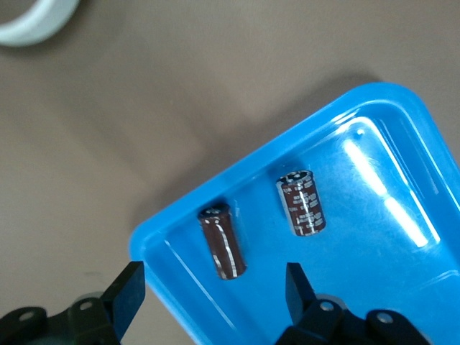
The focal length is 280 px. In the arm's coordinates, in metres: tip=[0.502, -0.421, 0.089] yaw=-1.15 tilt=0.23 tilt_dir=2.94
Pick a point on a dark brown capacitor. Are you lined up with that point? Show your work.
Dark brown capacitor: at (214, 219)
Going straight down, the gripper lands at: (231, 226)
Gap right in the image ≈ -0.014 m
Gap up in the image ≈ 0.007 m
Image right, in the arm's axes = (cos(yaw), sin(yaw)) = (cos(-1.15), sin(-1.15)) = (0.408, -0.913)
Image up, in the arm's axes = (-sin(yaw), cos(yaw)) = (0.913, 0.408)
Move = gap right × image right + gap up × image up = -0.014 × (0.408, -0.913) + 0.007 × (0.913, 0.408) = (0.001, 0.016) m
Goal = tip + move = (0.502, -0.421) + (0.001, 0.016) = (0.503, -0.405) m
Distance to move = √(0.001² + 0.016²) = 0.016 m
Lined up (within 0.02 m)? 0.016 < 0.02, so yes
